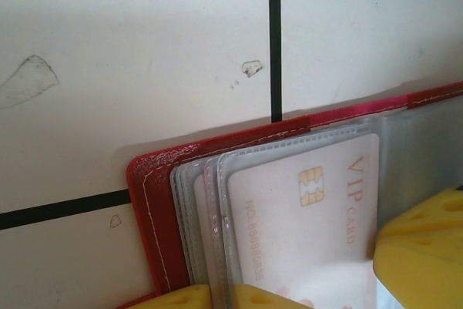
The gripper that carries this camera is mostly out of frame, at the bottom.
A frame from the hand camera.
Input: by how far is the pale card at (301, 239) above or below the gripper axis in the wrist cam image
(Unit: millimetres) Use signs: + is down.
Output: -13
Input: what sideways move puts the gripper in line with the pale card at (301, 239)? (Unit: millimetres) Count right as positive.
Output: 27
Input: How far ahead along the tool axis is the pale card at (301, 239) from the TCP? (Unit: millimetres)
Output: 12
